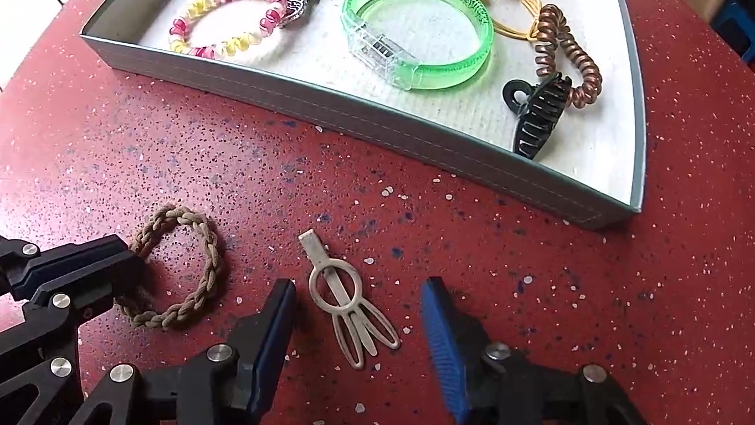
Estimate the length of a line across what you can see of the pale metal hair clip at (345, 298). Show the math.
True size ≈ 5.5 cm
Edges: (307, 231), (377, 354)
Size in the image = sqrt((377 - 307)^2 + (354 - 231)^2) = 142 px
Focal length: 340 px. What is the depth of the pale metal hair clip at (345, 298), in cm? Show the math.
Distance from the camera = focal length * true size / size in the image = 340 * 5.5 / 142 = 13.2 cm
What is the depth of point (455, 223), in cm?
13.6
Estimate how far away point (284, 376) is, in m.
0.12
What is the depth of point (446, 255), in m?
0.13
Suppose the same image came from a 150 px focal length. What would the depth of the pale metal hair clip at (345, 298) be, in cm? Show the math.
Distance from the camera = focal length * true size / size in the image = 150 * 5.5 / 142 = 5.8 cm
